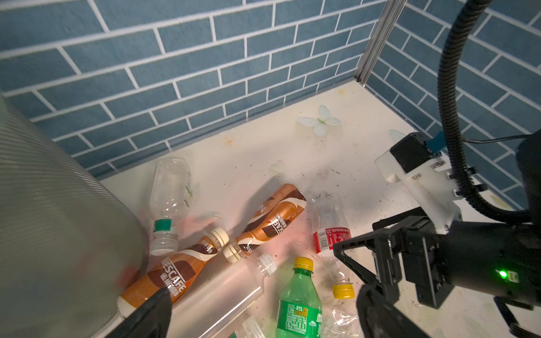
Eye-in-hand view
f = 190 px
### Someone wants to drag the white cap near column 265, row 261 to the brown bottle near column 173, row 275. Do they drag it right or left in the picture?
Left.

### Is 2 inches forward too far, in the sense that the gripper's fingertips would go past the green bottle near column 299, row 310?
No.

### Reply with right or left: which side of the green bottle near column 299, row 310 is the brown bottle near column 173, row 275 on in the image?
Left.

